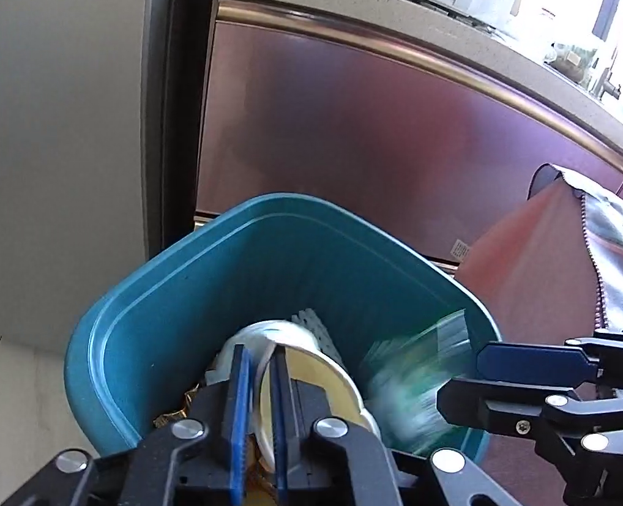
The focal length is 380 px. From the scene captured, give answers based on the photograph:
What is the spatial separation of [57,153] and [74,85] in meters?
0.10

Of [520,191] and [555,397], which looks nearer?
[555,397]

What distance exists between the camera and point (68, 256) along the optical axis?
47.3 cm

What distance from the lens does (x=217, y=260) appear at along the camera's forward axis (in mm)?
223

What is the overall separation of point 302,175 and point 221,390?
438 millimetres

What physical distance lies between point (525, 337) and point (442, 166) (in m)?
0.29

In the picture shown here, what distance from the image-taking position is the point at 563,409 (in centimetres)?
8.7

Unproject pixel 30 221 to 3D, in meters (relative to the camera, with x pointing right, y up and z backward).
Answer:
(-0.395, 0.047, -0.424)

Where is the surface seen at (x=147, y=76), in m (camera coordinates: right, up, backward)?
(-0.158, 0.179, -0.321)

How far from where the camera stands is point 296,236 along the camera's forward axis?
257mm

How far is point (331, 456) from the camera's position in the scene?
73 mm

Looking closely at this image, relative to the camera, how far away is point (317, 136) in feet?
1.54

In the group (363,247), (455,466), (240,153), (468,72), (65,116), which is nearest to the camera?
(455,466)

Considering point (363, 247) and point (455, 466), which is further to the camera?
point (363, 247)

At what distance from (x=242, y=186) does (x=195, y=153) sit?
0.278 feet

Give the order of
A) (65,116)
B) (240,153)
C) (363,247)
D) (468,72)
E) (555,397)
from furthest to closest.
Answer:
1. (240,153)
2. (468,72)
3. (65,116)
4. (363,247)
5. (555,397)

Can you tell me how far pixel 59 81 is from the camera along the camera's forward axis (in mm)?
298

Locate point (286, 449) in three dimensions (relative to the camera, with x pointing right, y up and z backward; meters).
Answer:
(-0.004, -0.043, -0.074)

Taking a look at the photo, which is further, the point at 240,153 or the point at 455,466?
the point at 240,153

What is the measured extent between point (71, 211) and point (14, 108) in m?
0.16

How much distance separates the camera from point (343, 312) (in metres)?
0.28

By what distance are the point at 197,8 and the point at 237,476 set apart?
46.4cm

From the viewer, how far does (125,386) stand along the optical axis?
0.18 metres
